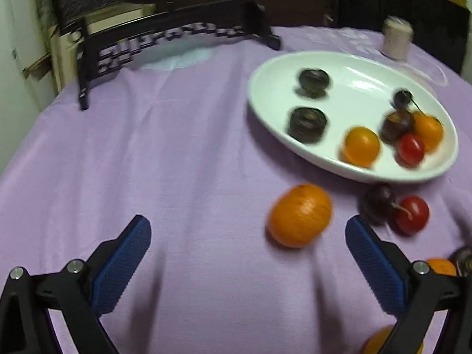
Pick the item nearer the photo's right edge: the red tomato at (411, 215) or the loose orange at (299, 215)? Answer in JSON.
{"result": "the red tomato"}
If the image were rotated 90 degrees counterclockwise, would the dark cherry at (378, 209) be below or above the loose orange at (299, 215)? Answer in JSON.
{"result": "above"}
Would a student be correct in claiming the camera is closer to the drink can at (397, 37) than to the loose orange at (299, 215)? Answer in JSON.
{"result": "no"}
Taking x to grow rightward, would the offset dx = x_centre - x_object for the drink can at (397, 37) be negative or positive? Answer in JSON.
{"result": "negative"}
